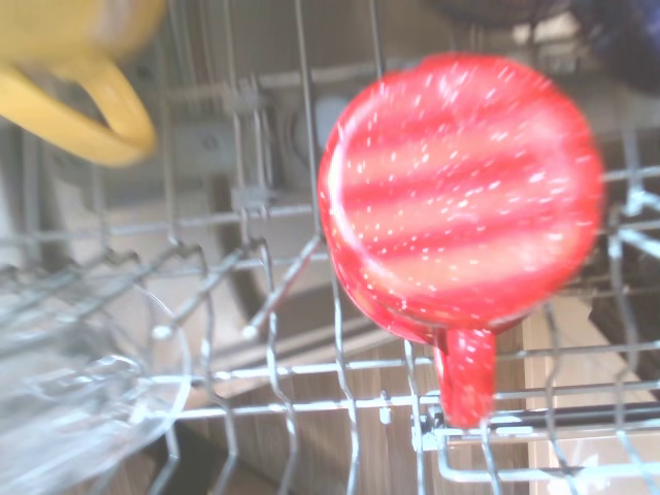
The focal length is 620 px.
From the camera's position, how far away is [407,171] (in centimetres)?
17.8

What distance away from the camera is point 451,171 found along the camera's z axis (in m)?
0.18

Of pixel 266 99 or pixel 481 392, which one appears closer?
pixel 481 392

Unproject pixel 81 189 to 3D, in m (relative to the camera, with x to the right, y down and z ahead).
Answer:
(-0.133, -0.032, 0.322)

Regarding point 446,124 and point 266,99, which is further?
point 266,99

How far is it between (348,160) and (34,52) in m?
0.11

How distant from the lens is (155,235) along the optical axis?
0.32 meters

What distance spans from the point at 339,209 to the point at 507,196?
0.156ft

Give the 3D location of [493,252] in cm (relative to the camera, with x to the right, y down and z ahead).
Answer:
(4.2, 0.0, 16.9)

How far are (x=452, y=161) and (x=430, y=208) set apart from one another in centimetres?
1.5

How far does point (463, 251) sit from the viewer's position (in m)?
0.17

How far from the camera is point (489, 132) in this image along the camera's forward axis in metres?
0.18

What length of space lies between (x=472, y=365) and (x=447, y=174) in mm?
55

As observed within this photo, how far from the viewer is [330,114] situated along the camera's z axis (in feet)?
0.94

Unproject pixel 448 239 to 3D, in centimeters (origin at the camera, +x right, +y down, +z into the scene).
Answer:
(3.0, -0.3, 17.2)

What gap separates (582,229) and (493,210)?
0.02m

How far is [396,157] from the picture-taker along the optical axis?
180 mm

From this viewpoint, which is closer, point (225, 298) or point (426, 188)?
point (426, 188)

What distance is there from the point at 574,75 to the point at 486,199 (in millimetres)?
118

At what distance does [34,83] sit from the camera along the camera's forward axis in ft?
0.72

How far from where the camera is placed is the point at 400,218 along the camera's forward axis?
17.5 cm
